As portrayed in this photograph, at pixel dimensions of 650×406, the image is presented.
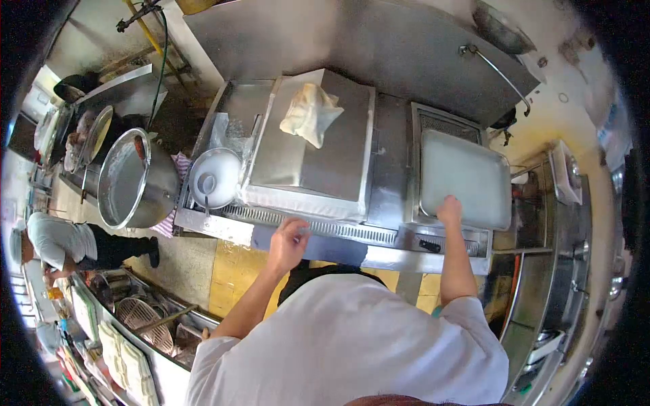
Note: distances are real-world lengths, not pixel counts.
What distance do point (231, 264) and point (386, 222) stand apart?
1.225 m

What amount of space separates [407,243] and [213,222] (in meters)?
0.733

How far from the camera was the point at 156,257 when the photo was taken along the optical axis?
4.867 ft

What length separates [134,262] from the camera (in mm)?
1355

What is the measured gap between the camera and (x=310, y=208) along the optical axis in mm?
680

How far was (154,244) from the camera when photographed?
153.6 centimetres

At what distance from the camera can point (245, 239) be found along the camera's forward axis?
2.245 feet

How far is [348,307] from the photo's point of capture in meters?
0.299

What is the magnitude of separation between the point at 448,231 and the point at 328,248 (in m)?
0.392

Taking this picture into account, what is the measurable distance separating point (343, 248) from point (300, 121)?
43.6 centimetres

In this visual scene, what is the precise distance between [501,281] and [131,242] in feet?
12.448

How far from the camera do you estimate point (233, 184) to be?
73.7cm

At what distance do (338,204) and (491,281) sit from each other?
1977mm

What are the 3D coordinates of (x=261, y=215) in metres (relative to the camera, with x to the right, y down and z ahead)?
(-0.220, 0.049, 0.748)

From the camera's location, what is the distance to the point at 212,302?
1398mm

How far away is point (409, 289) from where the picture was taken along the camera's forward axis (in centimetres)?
129.2

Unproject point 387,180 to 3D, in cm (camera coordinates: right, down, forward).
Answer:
(26.6, -8.4, 79.5)

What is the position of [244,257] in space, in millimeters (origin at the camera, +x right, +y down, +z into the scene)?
(-574, 414, 1454)
